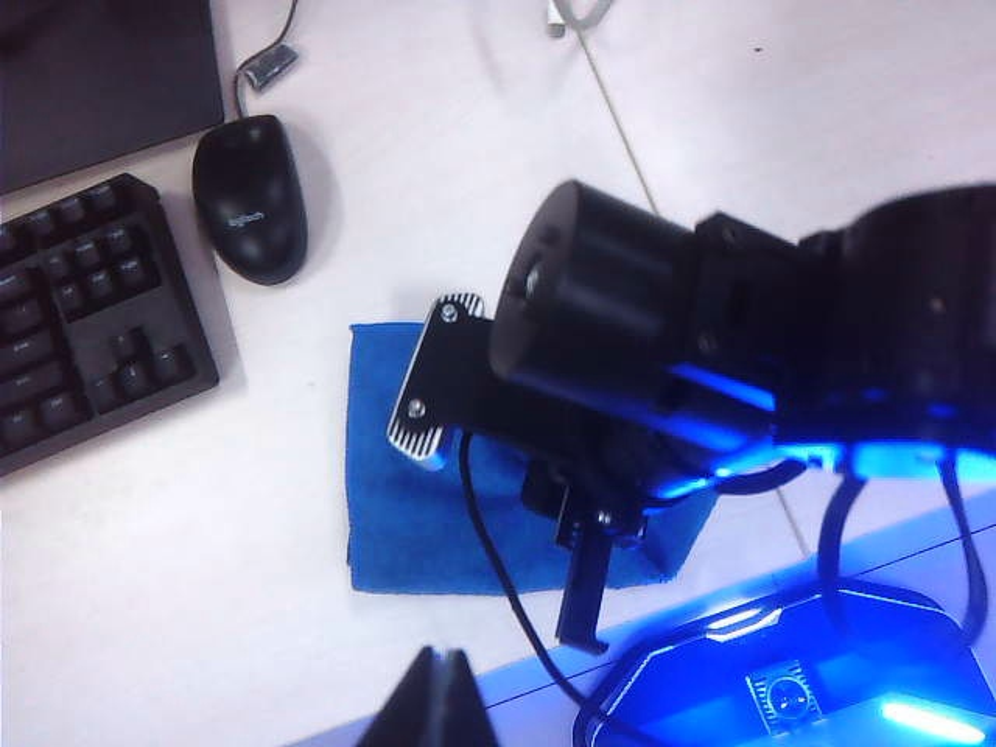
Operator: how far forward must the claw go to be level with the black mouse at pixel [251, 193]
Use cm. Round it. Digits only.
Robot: 35
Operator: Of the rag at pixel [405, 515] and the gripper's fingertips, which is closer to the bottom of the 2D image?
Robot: The gripper's fingertips
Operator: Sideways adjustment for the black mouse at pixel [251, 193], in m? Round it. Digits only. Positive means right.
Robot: -0.15
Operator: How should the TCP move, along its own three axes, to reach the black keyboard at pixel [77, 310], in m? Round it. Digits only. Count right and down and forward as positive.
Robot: [-0.24, 0.08, 0.31]
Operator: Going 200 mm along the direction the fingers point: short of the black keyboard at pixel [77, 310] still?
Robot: Yes
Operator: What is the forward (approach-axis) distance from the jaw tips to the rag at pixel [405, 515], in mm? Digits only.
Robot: 236
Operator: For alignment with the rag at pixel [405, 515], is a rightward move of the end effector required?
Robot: No
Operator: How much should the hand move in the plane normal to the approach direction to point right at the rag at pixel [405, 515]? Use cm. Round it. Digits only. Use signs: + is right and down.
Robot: [-5, 17]
